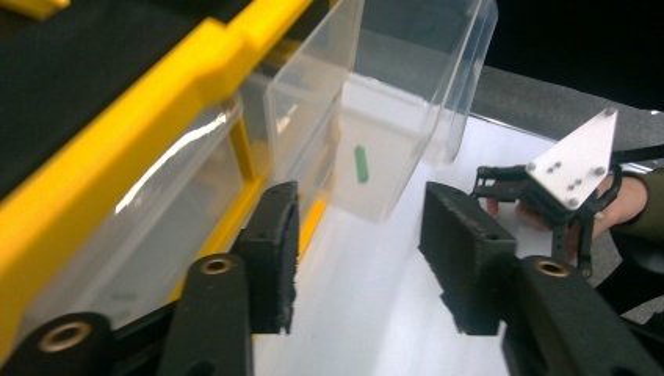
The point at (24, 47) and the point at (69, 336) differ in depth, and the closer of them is the point at (69, 336).
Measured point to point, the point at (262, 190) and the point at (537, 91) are 157.2 centimeters apart.
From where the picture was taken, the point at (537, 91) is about 142.4 centimeters away.
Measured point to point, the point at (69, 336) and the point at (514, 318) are 8.2 centimeters apart.
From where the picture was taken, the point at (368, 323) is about 37.5 centimeters away.
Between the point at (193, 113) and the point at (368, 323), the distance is 32.5 centimeters.
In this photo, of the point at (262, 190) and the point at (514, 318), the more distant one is the point at (262, 190).
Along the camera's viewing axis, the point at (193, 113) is 11.5 centimeters out.
